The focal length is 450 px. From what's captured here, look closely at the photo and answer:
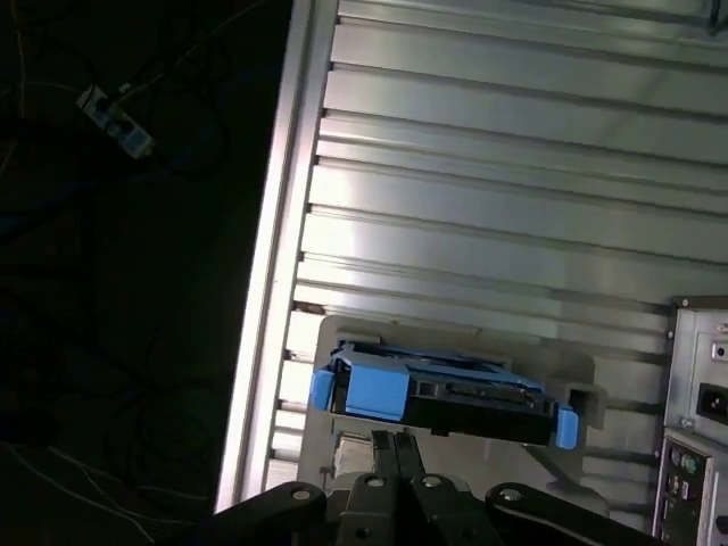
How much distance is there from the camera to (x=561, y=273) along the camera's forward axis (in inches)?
14.21

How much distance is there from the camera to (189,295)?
1.19 m

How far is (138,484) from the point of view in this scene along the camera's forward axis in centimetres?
119.0

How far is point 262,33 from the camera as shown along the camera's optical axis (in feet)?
4.02

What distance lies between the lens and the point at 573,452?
351 millimetres

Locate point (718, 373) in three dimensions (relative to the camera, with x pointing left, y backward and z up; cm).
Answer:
(-25.3, -31.7, -6.8)

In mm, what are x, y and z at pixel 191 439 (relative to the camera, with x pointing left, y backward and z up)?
(458, -1187, -428)

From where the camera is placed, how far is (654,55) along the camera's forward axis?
36.7 centimetres

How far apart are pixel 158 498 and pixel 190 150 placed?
0.94m

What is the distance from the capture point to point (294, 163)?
0.37 meters

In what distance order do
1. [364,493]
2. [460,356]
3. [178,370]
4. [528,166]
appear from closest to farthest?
[364,493] < [460,356] < [528,166] < [178,370]

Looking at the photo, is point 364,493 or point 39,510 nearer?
point 364,493

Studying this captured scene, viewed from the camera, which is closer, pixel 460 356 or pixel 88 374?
pixel 460 356

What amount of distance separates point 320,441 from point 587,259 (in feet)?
0.84

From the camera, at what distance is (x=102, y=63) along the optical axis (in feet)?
3.98

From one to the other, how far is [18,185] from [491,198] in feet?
4.40

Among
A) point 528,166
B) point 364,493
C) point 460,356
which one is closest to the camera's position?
point 364,493

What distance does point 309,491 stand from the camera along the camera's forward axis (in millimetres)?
107

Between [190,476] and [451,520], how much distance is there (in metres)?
1.29

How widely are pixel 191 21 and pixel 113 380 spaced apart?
100.1cm

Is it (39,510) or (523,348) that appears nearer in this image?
(523,348)

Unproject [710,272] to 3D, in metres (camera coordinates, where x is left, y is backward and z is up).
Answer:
(-0.280, -0.359, 0.005)

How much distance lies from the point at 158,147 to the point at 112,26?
0.36 meters
